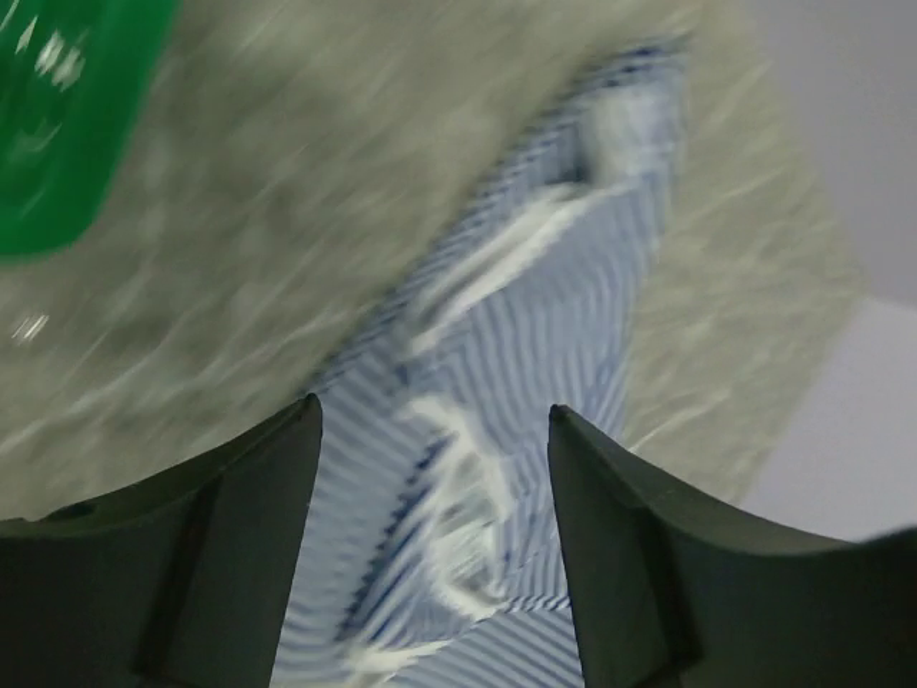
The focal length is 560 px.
relative to the green tray @ column 78, row 58, is the striped cloth @ column 552, row 244 left or right in the picture? -> right
Does 0.09 m of forward motion overshoot the striped cloth @ column 552, row 244, in terms of where the gripper's fingertips end up? (Y/N) -> N
The striped cloth @ column 552, row 244 doesn't move, so does the green tray @ column 78, row 58 have to travel farther from the camera or closer to the camera to get to it? -> farther
